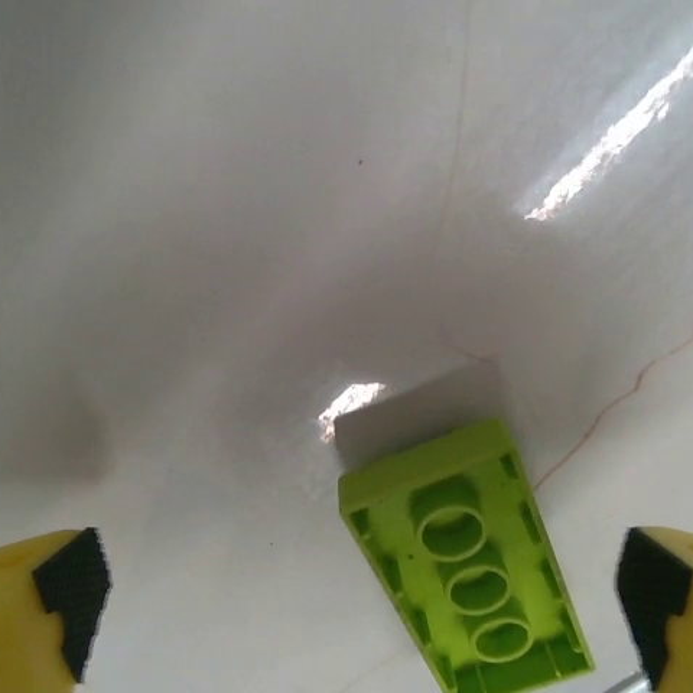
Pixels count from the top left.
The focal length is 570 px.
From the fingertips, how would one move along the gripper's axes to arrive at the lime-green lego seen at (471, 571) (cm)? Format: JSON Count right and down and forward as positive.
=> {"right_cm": 2.1, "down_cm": 1.0, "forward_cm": 0.6}
